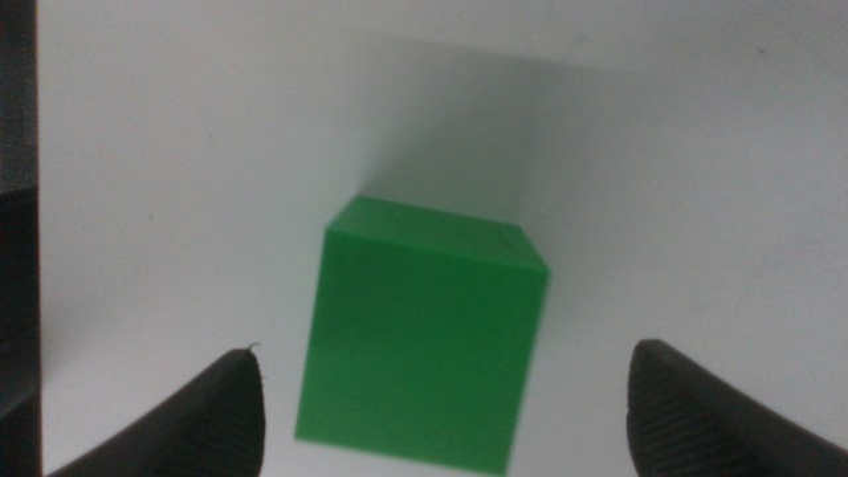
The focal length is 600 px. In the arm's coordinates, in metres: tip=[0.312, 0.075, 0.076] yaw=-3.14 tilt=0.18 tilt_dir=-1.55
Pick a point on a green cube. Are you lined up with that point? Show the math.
Green cube: pixel (422, 347)
Where the gripper would land: (447, 360)
Offset right in the image ≈ -0.005 m
Offset up in the image ≈ 0.003 m
Image right, in the arm's axes = (cos(yaw), sin(yaw)) = (cos(-3.14), sin(-3.14)) = (-1.000, -0.002)
Image up, in the arm's axes = (-sin(yaw), cos(yaw)) = (0.002, -1.000)
Move = offset right * image right + offset up * image up = -0.005 * (-1.000, -0.002) + 0.003 * (0.002, -1.000) = (0.005, -0.003) m
Goal = tip + move = (0.312, 0.075) + (0.005, -0.003) = (0.317, 0.072) m
Distance to move = sqrt(0.005^2 + (-0.003)^2) = 0.006 m
Lined up (within 0.02 m)? 0.006 < 0.02, so yes
